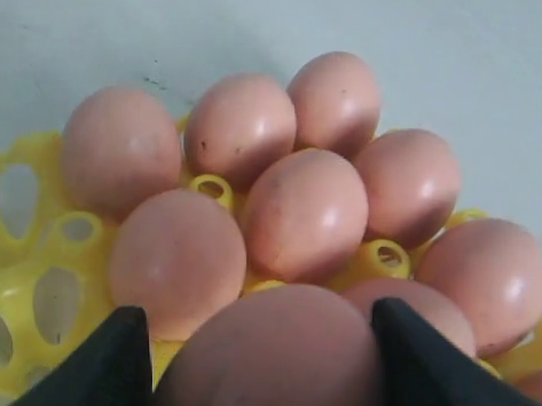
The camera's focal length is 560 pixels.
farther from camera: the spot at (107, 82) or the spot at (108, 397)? The spot at (107, 82).
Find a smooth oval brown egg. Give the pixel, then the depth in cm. (269, 392), 9.1 cm
